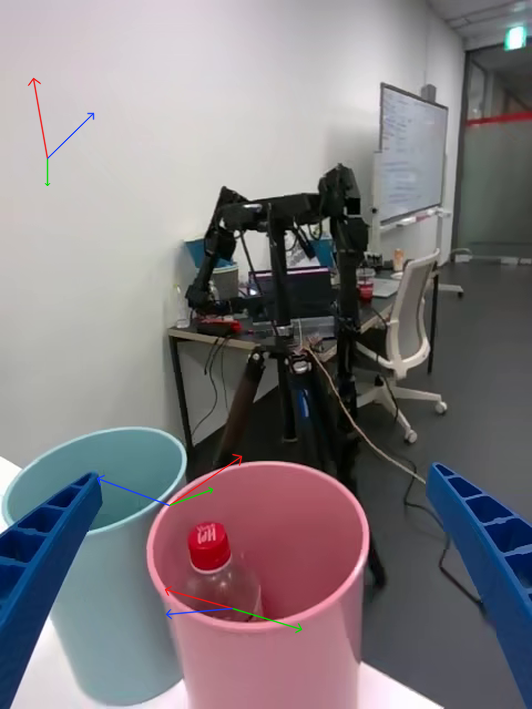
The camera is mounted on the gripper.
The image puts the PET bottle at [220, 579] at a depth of 33 cm.
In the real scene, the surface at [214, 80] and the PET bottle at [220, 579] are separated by 224 cm, point to point.
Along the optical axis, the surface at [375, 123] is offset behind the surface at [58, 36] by 212 cm.
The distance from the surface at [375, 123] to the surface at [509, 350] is 210 cm.
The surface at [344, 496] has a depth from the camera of 36 cm.
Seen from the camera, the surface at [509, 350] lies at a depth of 321 cm.
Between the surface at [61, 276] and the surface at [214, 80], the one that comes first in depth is the surface at [61, 276].
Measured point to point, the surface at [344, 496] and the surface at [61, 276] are 148 cm apart.
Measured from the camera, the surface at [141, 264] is 183 cm away.
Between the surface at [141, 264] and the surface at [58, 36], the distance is 80 cm.
